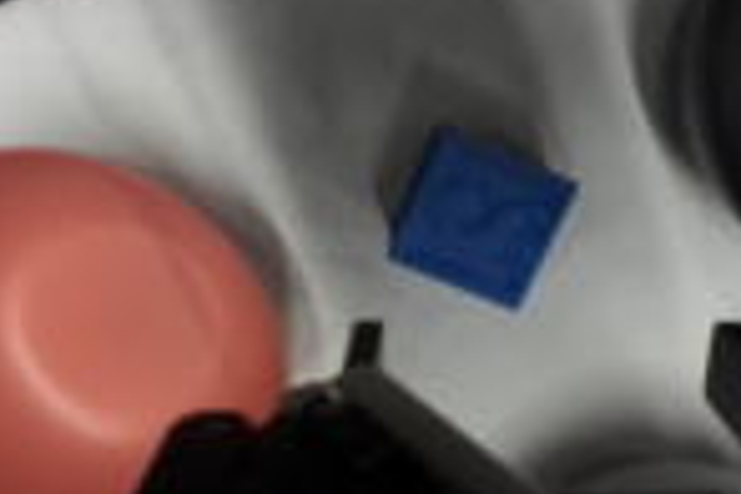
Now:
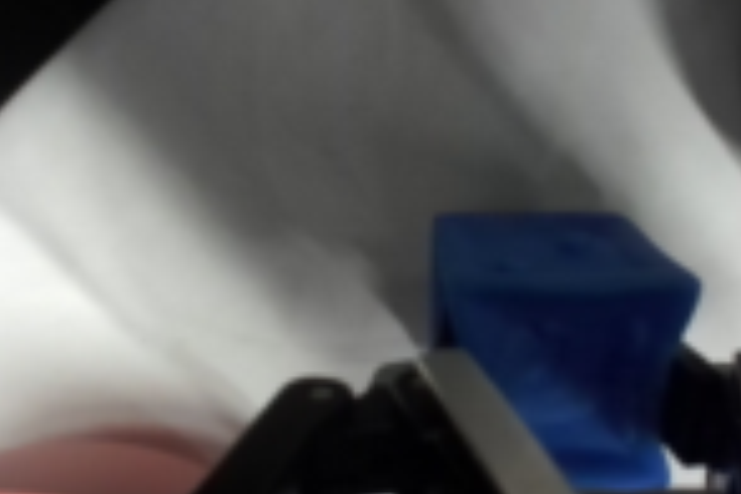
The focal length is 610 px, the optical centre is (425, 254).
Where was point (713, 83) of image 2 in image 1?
[649, 76]
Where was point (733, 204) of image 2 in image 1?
[640, 163]
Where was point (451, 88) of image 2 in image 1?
[479, 22]
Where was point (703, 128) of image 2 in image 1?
[635, 105]
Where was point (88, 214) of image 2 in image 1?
[198, 26]
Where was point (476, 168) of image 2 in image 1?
[479, 83]
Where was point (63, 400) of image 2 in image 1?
[128, 158]
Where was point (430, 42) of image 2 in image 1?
out of view
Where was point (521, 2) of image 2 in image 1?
out of view
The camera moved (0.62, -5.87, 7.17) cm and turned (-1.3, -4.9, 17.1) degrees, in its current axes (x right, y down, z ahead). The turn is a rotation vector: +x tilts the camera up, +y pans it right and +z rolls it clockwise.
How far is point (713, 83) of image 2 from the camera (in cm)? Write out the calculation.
Match in image 1: (649, 76)
Lens distortion: small
With the camera's turn undone = (649, 76) rotated by (1.3, 4.9, -17.1) degrees = (644, -13)
Parallax in y = -13 - 83 = -96 px
Pixels from centre = -13 - 254 = -267 px
Depth = (focal length · move down - pixels from centre · move ahead) / parallax = (610 · (-5.87) - (-267) · 7.17) / (-96) = (-3580.7 - (-1914.39)) / (-96) = -1666.31 / (-96) = 17.4 cm
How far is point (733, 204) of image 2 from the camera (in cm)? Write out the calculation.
Match in image 1: (640, 163)
Lens distortion: small
With the camera's turn undone = (640, 163) rotated by (1.3, 4.9, -17.1) degrees = (661, 76)
Parallax in y = 76 - 204 = -128 px
Pixels from centre = 76 - 254 = -178 px
Depth = (focal length · move down - pixels from centre · move ahead) / parallax = (610 · (-5.87) - (-178) · 7.17) / (-128) = (-3580.7 - (-1276.26)) / (-128) = -2304.44 / (-128) = 18.0 cm
